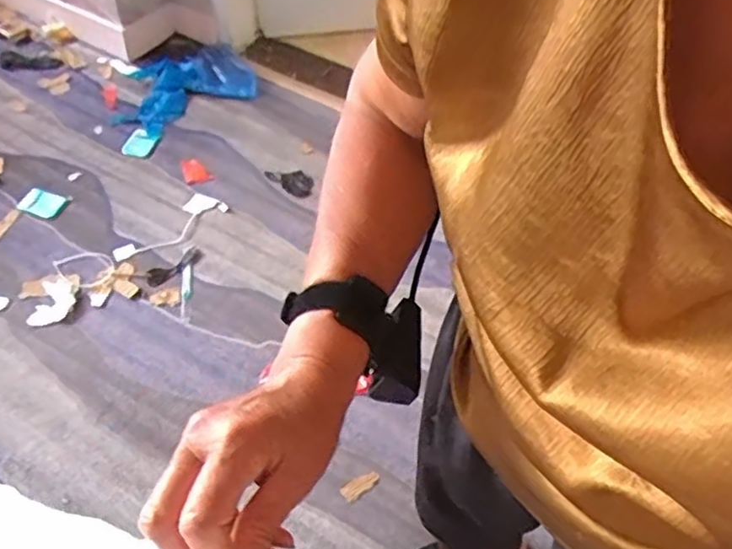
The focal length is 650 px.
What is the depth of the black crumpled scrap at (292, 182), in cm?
177.9
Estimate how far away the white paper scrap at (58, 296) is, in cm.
145.2
